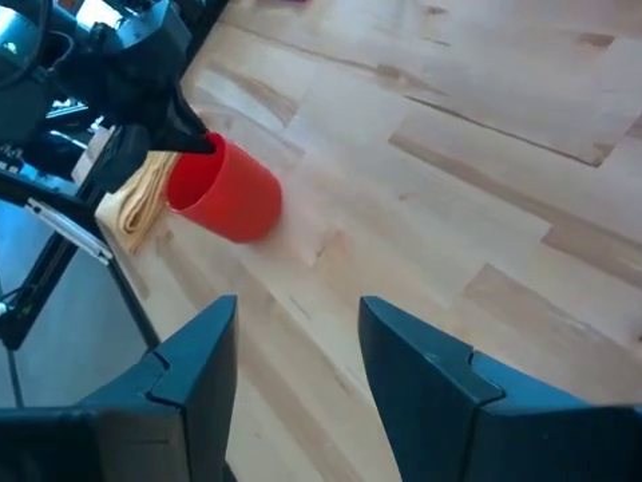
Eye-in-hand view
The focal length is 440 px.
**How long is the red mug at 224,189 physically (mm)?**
roughly 121 millimeters

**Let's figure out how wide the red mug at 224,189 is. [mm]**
roughly 83 millimeters

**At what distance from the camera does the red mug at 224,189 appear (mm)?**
roughly 398 millimeters

